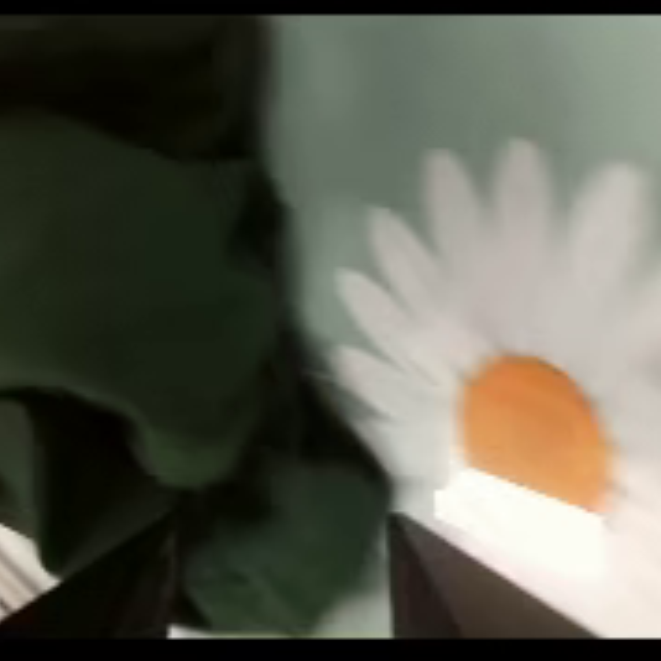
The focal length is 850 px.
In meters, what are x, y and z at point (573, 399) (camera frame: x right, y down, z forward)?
(0.049, 0.014, 0.174)

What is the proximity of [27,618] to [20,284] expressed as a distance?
0.077 meters

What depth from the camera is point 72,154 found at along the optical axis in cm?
18.4

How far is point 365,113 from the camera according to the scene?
197mm

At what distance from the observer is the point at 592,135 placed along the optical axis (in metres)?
0.158

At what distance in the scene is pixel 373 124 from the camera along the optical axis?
0.196 metres

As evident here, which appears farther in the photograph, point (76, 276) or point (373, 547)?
point (373, 547)

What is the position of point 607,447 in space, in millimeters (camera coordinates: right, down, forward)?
(55, 23, 171)

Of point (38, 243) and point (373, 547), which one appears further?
point (373, 547)

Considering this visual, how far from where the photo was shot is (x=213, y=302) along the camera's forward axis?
200 mm

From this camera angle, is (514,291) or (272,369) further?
(272,369)

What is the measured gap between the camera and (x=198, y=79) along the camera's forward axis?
0.210 meters

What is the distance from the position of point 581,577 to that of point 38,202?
14.1 centimetres

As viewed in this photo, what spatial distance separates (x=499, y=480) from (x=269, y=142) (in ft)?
0.338

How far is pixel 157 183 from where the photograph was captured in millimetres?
192

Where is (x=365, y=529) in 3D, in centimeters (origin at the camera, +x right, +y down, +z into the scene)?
(0.9, 5.3, 22.5)

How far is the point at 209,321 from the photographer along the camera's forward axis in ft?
0.657

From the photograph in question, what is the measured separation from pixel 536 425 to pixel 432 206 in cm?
5.2

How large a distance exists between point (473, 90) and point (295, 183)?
60 millimetres

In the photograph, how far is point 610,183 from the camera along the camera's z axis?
158 millimetres

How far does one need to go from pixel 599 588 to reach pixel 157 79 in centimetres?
15.3
